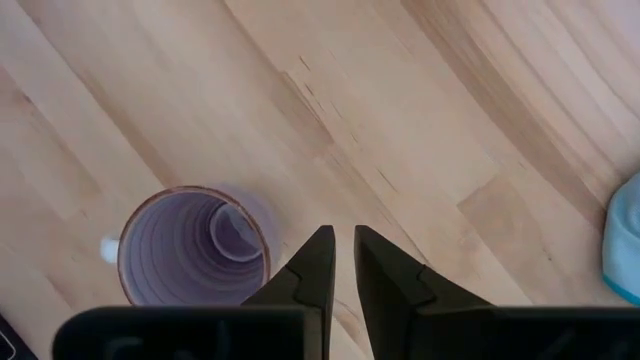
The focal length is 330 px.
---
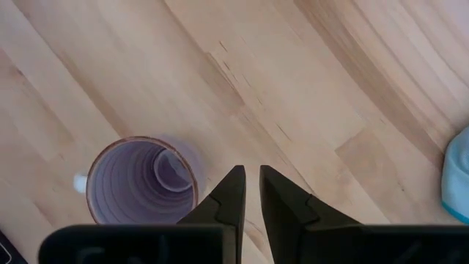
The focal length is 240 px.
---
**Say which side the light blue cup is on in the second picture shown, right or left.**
right

